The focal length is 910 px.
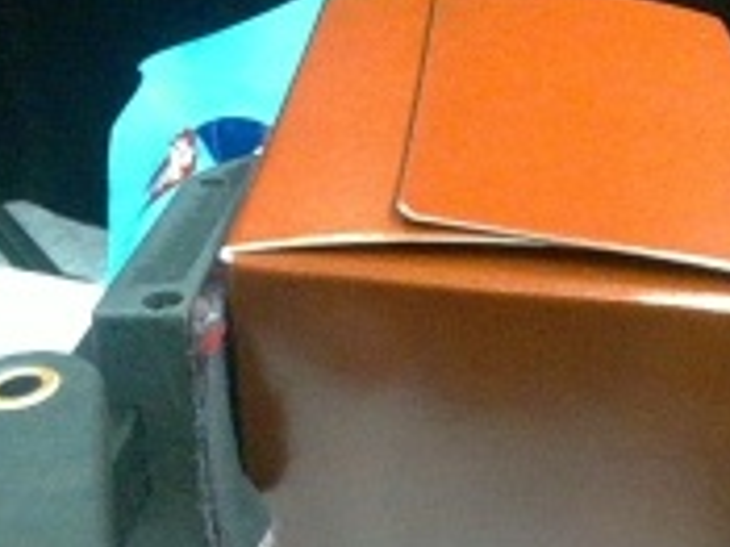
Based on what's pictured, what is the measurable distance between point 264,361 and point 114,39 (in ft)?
4.35

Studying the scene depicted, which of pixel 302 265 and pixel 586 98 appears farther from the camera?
pixel 586 98

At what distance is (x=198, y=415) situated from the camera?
7.7 centimetres

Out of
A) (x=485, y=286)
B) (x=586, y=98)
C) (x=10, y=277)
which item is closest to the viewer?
(x=485, y=286)

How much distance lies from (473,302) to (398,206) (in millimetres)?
11

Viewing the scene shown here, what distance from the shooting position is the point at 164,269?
80mm

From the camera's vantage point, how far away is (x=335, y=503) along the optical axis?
0.287ft

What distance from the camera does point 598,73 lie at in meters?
0.10

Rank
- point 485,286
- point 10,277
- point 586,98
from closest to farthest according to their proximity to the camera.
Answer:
point 485,286 → point 586,98 → point 10,277

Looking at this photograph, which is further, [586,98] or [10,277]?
[10,277]

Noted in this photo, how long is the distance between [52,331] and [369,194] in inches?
19.56

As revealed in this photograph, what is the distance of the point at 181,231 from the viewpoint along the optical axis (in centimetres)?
8.7

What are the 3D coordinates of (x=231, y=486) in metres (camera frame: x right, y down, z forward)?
(-0.012, 0.019, 0.084)

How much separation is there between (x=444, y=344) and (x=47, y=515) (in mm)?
32

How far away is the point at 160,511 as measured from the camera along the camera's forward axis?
81 millimetres

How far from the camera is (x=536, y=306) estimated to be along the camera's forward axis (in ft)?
0.24

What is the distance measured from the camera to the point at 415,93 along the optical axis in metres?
0.10

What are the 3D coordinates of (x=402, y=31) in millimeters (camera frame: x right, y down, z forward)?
(5, -32, 117)

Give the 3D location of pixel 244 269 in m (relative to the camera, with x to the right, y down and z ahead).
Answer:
(-0.010, 0.000, 0.074)

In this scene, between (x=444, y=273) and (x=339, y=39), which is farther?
(x=339, y=39)

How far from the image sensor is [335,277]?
2.88 inches

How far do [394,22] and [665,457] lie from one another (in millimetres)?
67
